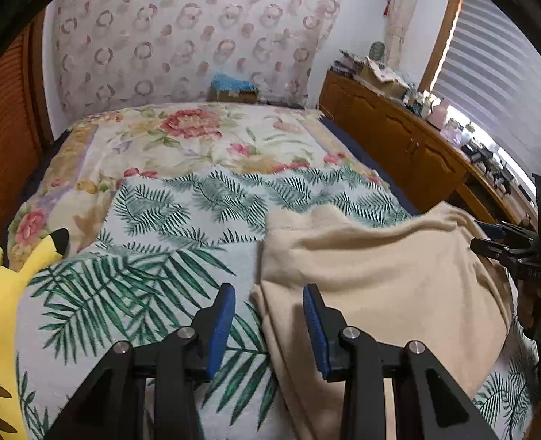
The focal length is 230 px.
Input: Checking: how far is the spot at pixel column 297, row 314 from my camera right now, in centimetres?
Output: 12.1
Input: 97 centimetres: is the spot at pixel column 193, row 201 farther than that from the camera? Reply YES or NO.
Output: NO
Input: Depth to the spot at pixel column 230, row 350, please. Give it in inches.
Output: 4.4
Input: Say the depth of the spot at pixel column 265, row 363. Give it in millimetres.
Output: 111
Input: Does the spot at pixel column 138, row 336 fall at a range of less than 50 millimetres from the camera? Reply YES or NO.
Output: NO
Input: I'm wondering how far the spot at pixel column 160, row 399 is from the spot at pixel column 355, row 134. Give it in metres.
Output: 1.868
